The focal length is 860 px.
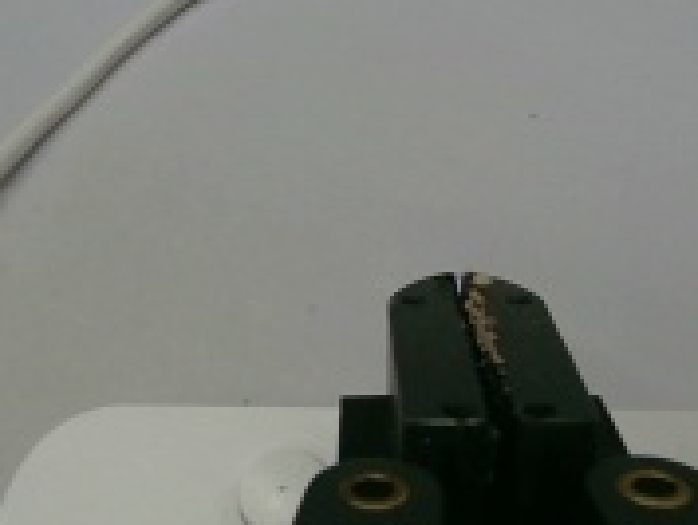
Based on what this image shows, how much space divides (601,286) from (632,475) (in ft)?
0.43

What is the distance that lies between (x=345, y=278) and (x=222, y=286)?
0.095ft

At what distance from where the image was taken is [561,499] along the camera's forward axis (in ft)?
0.24

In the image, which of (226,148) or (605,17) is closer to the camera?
(226,148)

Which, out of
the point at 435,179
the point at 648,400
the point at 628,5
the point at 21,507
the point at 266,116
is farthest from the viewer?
the point at 628,5

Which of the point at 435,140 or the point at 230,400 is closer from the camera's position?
the point at 230,400

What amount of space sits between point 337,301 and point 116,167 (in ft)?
0.27

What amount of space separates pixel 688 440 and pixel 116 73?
20.5cm

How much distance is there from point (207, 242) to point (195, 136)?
0.140ft

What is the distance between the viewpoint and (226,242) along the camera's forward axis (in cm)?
21.4

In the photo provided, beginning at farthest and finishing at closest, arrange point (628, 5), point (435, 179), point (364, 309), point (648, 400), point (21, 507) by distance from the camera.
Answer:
point (628, 5) > point (435, 179) > point (364, 309) > point (648, 400) > point (21, 507)

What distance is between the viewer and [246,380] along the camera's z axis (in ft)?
0.61

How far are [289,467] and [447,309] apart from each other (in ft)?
0.17

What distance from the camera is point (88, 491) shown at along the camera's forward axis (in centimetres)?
13.9

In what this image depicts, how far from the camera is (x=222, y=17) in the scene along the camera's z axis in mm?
285

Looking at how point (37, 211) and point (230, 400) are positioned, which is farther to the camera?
point (37, 211)

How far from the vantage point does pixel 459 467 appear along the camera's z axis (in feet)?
0.25

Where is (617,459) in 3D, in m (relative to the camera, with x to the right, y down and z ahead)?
(0.022, 0.016, 0.071)

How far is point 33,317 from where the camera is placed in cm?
20.3

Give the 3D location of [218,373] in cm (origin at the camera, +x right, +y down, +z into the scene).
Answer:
(-2.8, 2.4, 18.8)

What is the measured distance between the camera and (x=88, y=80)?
0.26m

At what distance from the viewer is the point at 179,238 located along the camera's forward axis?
0.22 m

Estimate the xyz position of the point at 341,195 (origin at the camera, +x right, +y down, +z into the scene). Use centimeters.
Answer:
(-0.2, -1.7, 22.2)
